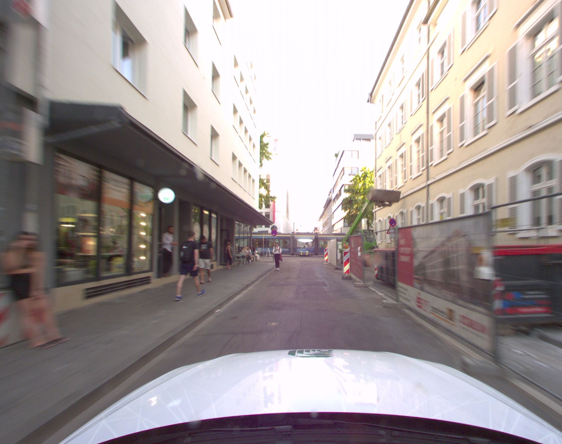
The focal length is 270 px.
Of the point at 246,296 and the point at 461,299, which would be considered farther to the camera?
the point at 246,296

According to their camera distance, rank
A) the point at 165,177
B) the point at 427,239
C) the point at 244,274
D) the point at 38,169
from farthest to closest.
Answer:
the point at 244,274, the point at 165,177, the point at 38,169, the point at 427,239

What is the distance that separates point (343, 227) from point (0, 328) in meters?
47.9

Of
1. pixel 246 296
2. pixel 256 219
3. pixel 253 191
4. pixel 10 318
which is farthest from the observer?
pixel 253 191

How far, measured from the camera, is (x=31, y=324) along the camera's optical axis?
14.0 feet

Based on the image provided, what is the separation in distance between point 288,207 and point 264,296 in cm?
6518

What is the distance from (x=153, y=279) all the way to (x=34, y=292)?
16.5ft

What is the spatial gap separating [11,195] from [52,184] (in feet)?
2.53

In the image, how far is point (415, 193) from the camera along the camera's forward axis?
649 inches

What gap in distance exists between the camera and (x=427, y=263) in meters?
4.85

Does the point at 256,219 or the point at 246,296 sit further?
the point at 256,219

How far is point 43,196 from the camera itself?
5.58 meters

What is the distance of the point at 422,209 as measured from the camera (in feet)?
52.4

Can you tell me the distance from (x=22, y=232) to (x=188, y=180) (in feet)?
19.9

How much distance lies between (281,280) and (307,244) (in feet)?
89.5

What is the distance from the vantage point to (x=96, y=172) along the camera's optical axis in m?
6.88

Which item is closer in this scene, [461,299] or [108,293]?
[461,299]

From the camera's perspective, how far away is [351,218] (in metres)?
44.2

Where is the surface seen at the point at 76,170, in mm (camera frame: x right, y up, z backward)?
(-4227, 1031, -6306)

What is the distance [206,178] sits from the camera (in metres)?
9.71

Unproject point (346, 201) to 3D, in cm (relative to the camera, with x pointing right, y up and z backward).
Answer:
(1048, 319, -4263)

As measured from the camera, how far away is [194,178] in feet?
31.8

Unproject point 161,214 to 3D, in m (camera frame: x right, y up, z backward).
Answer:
(-3.91, 0.19, -9.60)
